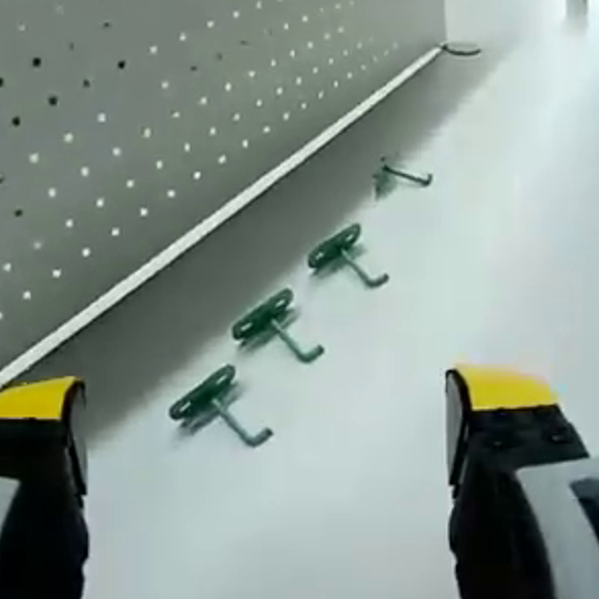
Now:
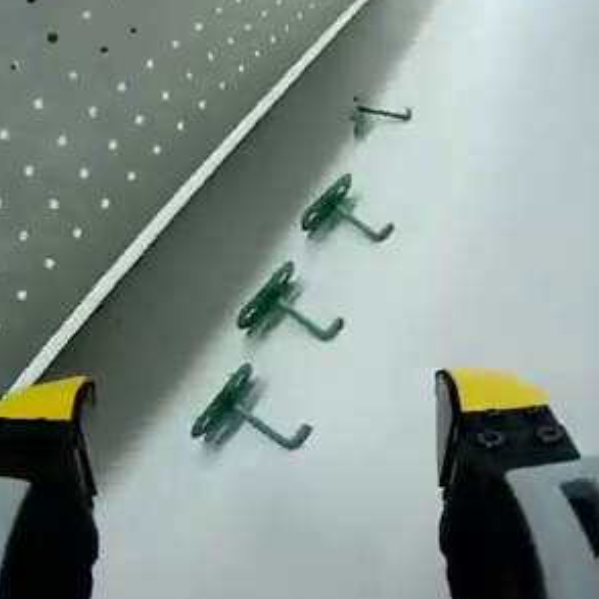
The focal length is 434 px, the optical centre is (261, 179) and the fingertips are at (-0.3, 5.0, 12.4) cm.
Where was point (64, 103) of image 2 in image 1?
[124, 121]
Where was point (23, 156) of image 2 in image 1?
[82, 158]
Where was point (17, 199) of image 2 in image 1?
[70, 192]
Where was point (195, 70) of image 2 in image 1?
[243, 113]
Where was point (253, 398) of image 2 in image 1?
[231, 398]
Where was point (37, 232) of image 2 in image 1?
[81, 223]
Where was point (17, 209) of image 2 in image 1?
[68, 201]
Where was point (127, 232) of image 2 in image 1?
[158, 241]
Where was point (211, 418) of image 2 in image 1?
[190, 404]
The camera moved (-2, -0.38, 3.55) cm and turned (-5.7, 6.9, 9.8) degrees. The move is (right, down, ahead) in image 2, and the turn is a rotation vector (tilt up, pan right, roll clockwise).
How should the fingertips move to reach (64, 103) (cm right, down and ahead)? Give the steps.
In image 1: (124, 121)
Lens distortion: too large to triangulate
Depth by eye ≈ 22.0 cm
Right of the camera ≈ -10.9 cm
Down from the camera ≈ -4.2 cm
Offset = (right, down, depth) − fingertips = (-10.9, -4.2, 22.0) − (-0.3, 5.0, 12.4) = (-10.6, -9.2, 9.6) cm
Between the fingers? no
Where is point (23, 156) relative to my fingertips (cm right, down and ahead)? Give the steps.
In image 1: (82, 158)
Lens distortion: too large to triangulate
Depth by eye ≈ 20.6 cm
Right of the camera ≈ -12.7 cm
Down from the camera ≈ -1.3 cm
Offset = (right, down, depth) − fingertips = (-12.7, -1.3, 20.6) − (-0.3, 5.0, 12.4) = (-12.4, -6.3, 8.2) cm
Between the fingers? no
